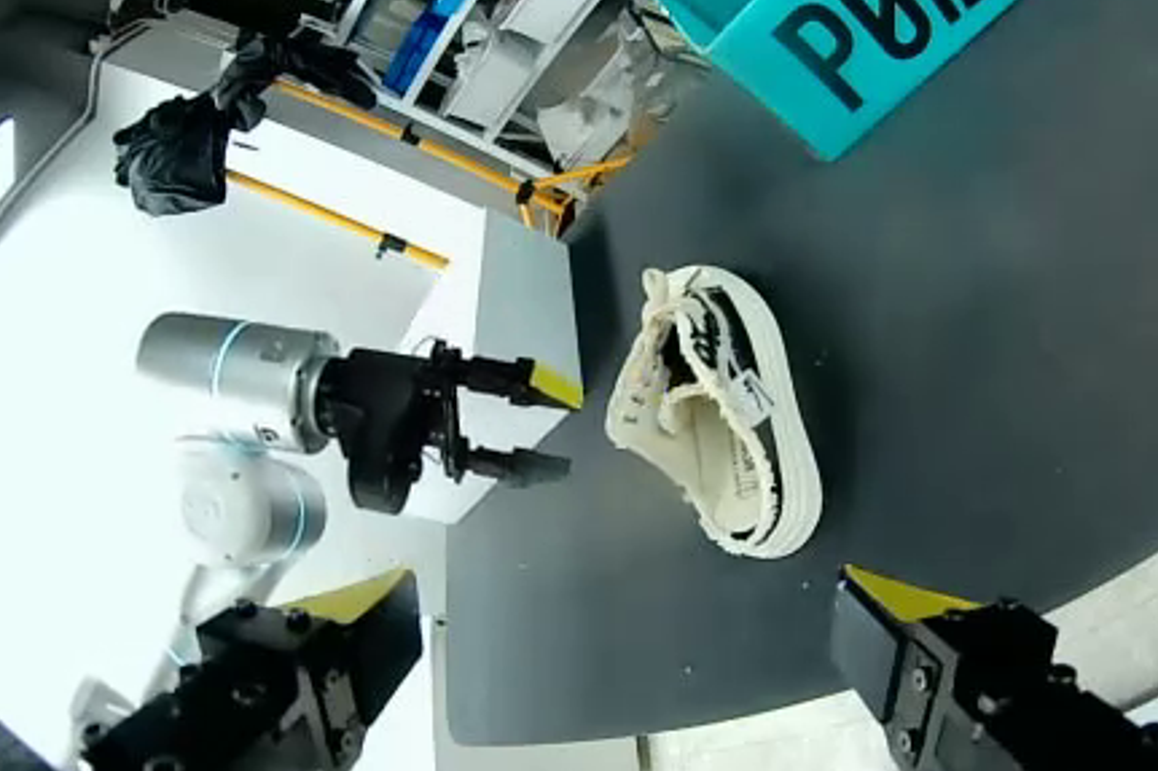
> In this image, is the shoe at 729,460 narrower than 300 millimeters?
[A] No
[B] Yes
B
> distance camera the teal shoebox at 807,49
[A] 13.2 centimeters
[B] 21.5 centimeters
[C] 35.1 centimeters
C
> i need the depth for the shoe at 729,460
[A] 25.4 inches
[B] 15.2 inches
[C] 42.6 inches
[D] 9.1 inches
B
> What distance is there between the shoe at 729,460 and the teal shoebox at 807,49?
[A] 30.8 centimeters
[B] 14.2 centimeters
A
